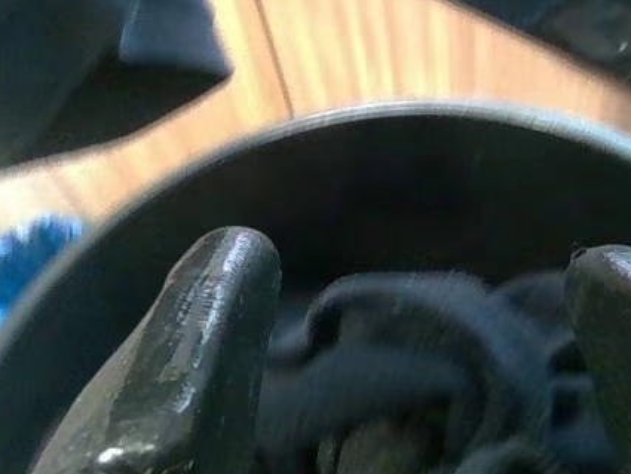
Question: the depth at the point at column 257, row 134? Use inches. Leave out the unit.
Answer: 11.4

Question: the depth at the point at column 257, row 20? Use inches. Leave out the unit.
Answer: 51.2

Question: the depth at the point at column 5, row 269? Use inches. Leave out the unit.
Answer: 43.8

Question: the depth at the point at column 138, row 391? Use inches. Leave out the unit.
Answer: 2.5

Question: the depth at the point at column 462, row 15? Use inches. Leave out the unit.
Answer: 27.9

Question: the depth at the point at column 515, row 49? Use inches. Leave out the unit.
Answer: 25.7

